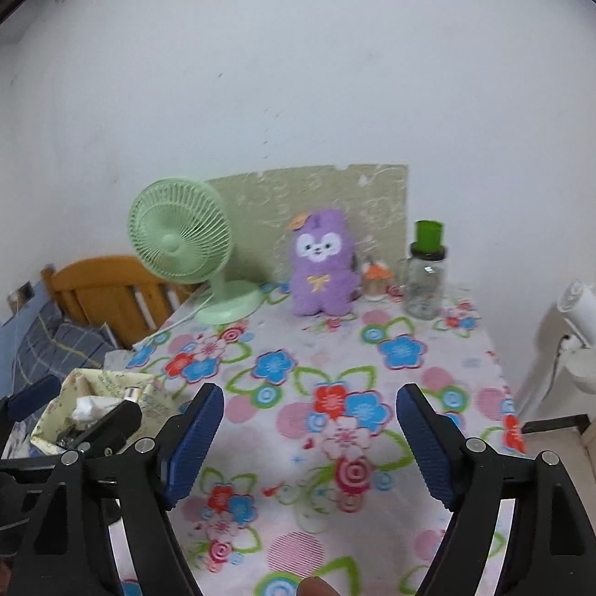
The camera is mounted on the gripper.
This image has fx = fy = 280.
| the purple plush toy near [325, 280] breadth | 0.12 metres. |
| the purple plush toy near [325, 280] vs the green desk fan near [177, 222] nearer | The green desk fan. |
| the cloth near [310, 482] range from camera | 0.29 metres. |
